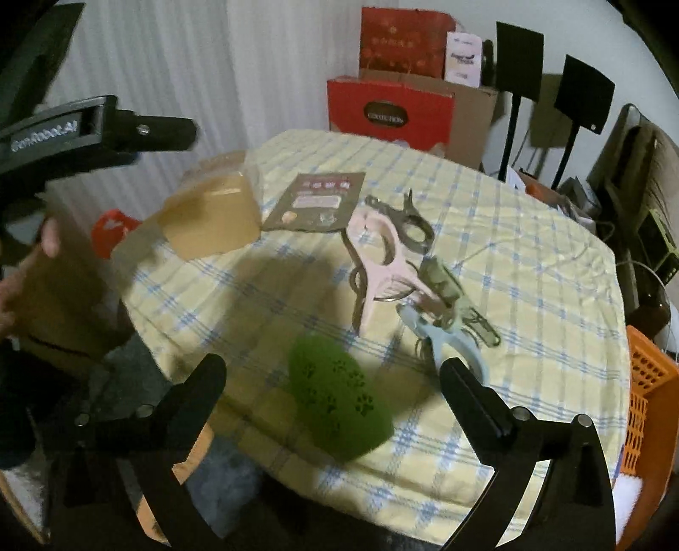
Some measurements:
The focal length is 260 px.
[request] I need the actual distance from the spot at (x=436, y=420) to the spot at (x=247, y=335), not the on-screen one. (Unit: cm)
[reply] Somewhere around 13.5 cm.
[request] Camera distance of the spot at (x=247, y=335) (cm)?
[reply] 17.1 cm.
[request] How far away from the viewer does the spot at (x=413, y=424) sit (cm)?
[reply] 13.0 cm.
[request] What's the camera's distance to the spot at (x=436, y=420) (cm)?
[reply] About 13.0 cm.
